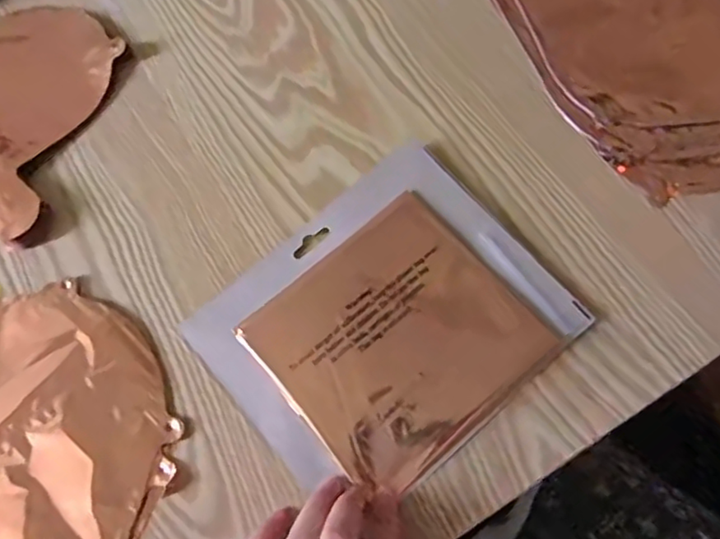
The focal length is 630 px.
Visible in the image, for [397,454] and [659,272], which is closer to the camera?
[397,454]

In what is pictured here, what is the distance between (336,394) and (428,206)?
0.431 ft

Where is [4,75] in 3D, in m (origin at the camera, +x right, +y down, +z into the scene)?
(-0.252, -0.138, 0.448)

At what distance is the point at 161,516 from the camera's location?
1.146ft

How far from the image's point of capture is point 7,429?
14.22 inches

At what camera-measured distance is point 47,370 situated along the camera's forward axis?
37.3 centimetres

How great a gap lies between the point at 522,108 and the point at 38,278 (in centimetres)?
33.8

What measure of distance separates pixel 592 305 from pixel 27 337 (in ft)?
1.128

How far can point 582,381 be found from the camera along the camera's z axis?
372 mm

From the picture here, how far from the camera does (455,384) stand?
0.370 metres

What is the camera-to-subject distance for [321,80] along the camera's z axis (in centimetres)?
44.9

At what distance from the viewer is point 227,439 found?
364 millimetres

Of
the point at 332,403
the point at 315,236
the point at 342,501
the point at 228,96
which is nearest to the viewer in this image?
the point at 342,501

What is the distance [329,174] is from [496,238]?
0.117 m

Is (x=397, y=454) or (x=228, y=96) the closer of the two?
(x=397, y=454)

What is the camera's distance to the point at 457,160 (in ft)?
1.392

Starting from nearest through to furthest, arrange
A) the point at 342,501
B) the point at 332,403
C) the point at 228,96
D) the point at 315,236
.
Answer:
1. the point at 342,501
2. the point at 332,403
3. the point at 315,236
4. the point at 228,96

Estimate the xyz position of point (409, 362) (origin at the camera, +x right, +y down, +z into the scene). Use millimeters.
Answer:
(29, 55, 373)

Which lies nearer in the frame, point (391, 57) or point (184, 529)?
point (184, 529)

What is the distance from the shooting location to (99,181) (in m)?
0.423

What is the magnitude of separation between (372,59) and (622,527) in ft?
1.280

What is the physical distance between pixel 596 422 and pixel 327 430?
155 millimetres

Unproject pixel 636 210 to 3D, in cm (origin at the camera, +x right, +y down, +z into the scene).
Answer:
(18.1, -3.8, 41.3)
